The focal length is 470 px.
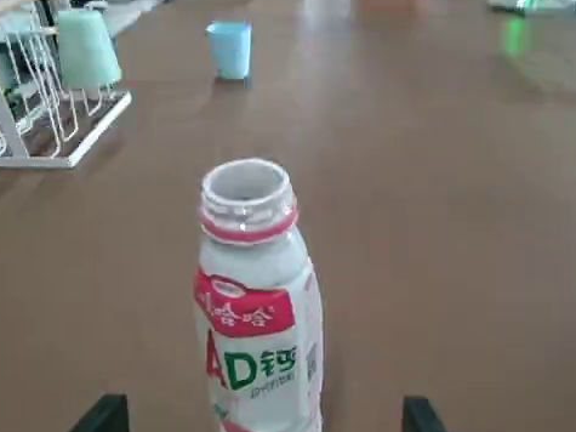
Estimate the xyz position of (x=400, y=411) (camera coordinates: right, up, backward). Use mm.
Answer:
(78, -136, -315)

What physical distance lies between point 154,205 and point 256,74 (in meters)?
0.433

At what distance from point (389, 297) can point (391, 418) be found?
0.117 m

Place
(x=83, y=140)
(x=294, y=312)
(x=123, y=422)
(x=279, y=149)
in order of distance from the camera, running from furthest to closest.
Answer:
(x=83, y=140) → (x=279, y=149) → (x=294, y=312) → (x=123, y=422)

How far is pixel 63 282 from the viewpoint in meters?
0.437

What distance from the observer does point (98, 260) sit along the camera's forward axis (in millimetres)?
462

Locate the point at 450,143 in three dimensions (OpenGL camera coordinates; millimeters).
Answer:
(219, 96, -638)

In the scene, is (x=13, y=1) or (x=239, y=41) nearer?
(x=13, y=1)

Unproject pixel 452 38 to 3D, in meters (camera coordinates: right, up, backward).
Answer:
(0.357, 0.383, -1.039)

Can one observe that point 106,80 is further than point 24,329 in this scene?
Yes

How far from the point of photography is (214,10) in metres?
1.321

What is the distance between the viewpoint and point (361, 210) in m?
0.516

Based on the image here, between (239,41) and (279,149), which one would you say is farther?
(239,41)

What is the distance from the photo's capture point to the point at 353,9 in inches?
50.67

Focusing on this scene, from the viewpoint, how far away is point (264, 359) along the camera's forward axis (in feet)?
0.710

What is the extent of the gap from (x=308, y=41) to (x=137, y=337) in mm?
837

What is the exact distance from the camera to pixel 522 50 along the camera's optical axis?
95.3 cm

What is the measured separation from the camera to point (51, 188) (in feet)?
1.891

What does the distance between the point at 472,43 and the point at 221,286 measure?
0.985m

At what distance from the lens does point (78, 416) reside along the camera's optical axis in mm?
320

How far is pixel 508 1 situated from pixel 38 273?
1.269 m

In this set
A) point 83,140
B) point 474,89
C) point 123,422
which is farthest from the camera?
point 474,89

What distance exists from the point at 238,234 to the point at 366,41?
3.119ft
